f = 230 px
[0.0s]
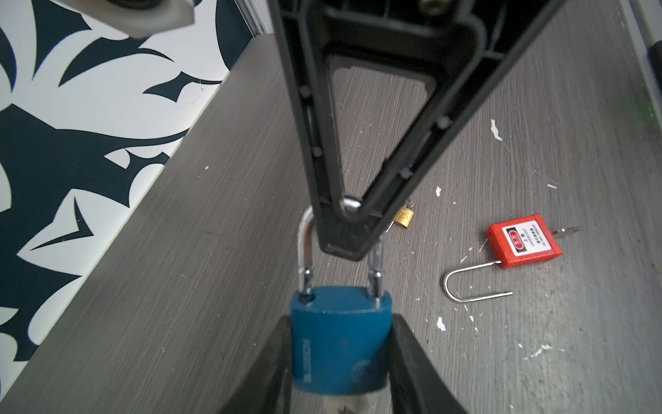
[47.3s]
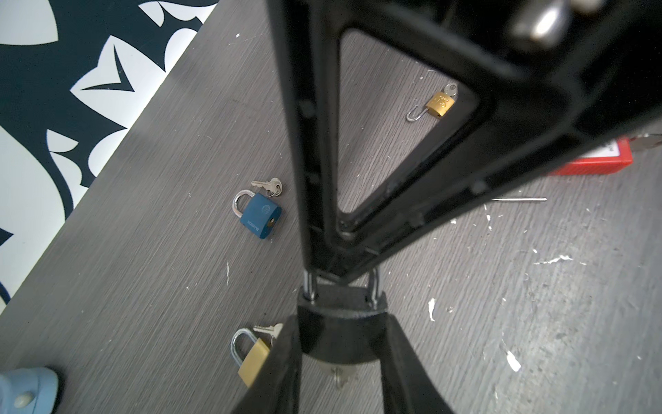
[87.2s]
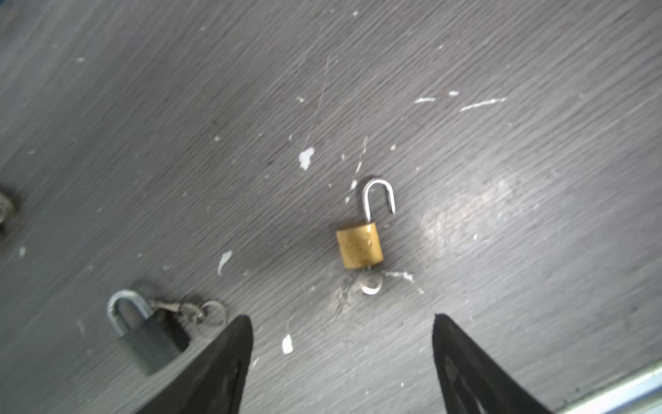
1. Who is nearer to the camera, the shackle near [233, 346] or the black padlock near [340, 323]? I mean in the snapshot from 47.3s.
The black padlock
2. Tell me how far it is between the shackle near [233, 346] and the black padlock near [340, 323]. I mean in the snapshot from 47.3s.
About 20.8 centimetres
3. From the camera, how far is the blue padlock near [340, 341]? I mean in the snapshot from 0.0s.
About 8.2 centimetres
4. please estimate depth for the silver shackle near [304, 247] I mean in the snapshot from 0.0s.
About 8.2 centimetres
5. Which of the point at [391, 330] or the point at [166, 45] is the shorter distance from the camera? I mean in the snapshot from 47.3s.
The point at [391, 330]
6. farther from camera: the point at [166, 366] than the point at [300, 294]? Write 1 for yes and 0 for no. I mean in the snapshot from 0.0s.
1
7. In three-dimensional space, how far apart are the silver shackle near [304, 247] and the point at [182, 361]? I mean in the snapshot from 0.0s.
About 30.0 centimetres
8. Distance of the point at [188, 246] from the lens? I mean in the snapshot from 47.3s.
About 29.1 centimetres
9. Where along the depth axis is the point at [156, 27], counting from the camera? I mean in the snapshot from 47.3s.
About 41.9 centimetres
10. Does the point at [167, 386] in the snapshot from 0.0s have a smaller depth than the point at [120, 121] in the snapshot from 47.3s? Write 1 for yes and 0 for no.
1
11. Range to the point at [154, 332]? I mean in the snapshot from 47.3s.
About 26.8 centimetres
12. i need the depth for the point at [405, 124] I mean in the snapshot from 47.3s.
About 25.0 centimetres
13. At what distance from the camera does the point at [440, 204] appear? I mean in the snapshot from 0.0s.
About 27.7 centimetres
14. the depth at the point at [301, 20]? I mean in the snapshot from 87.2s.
About 11.3 centimetres
